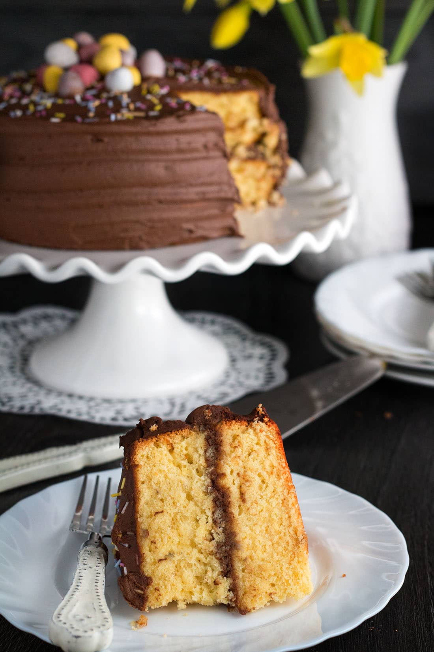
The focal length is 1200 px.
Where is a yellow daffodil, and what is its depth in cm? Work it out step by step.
Location: (346, 59)
Edge pixels: (305, 59), (385, 58)
Size in the image = √((385 - 305)² + (59 - 58)²) = 80 px
Actual size ≈ 6.2 cm
Distance = focal length · actual size / size in the image = 1200 · 6.2 / 80 = 93.0 cm
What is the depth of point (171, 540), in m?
0.614
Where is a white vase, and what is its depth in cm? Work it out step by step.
Location: (359, 163)
Edge pixels: (339, 71), (363, 257)
Size in the image = √((363 - 339)² + (257 - 71)²) = 188 px
Actual size ≈ 16.3 cm
Distance = focal length · actual size / size in the image = 1200 · 16.3 / 188 = 104.0 cm
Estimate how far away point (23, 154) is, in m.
0.804
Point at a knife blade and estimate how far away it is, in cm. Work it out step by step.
Location: (313, 392)
Edge pixels: (235, 413), (385, 364)
Size in the image = √((385 - 235)² + (413 - 364)²) = 158 px
Actual size ≈ 10.5 cm
Distance = focal length · actual size / size in the image = 1200 · 10.5 / 158 = 79.7 cm
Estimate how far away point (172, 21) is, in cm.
118.6
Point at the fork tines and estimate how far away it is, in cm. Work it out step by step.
Location: (91, 514)
Edge pixels: (88, 533), (98, 475)
Size in the image = √((98 - 88)² + (533 - 475)²) = 59 px
Actual size ≈ 3.2 cm
Distance = focal length · actual size / size in the image = 1200 · 3.2 / 59 = 65.1 cm
